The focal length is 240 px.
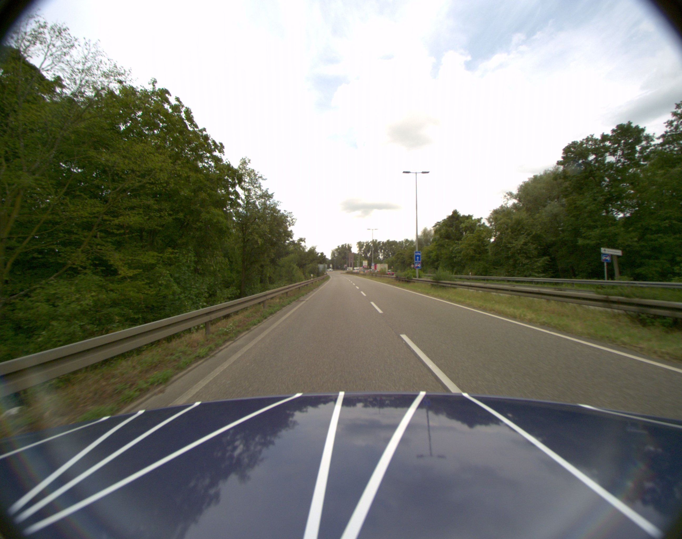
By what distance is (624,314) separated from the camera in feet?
17.4

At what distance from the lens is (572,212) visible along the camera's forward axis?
3121cm

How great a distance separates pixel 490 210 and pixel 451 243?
10.4 metres

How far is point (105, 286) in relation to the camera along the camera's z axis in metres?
7.70

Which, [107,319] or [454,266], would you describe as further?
[454,266]

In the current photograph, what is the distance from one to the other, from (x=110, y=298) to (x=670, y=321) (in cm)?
1451

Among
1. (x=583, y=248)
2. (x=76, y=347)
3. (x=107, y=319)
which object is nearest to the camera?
(x=76, y=347)

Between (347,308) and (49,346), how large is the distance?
8470 millimetres

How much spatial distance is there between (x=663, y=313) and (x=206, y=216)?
48.3 ft

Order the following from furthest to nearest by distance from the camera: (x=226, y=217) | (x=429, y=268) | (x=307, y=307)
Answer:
(x=429, y=268)
(x=226, y=217)
(x=307, y=307)

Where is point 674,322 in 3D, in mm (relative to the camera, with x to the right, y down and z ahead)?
(6196, 945, 4471)

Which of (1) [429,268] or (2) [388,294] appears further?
(1) [429,268]

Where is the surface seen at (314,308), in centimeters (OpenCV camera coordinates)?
(-129, 166, 1112)

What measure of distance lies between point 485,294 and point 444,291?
345 centimetres

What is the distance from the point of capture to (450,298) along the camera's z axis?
1146 cm

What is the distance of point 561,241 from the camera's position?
106ft

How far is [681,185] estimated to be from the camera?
21305 mm

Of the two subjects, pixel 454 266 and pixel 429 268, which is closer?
pixel 454 266

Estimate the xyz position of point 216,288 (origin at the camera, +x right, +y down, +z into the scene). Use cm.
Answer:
(-817, 106, 1555)

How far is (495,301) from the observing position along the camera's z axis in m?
9.32

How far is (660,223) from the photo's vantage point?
22.4m

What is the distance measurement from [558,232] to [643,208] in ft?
25.3

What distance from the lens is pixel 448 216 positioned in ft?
171
